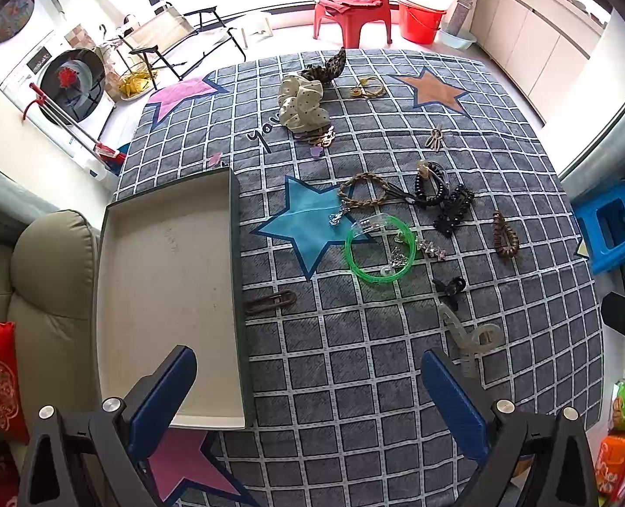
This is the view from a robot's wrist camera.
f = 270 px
How much is the distance from the brown hair pin near 270,302 to the spot at 287,448? Tell me briefly.
Answer:
Looks like 16.3 centimetres.
farther from camera: the small bronze clip near 435,139 than the empty shallow box near 164,287? (Y/N)
Answer:
Y.
How far does the camera sit from the cream dotted scrunchie near 302,102? Answer in a sentence.
Answer:
The depth is 32.4 centimetres.
Of the spot at 467,68 and the grey checked tablecloth near 348,387, which is a longer way from the camera? Answer in a sentence.
Answer:
The spot at 467,68 is the more distant one.
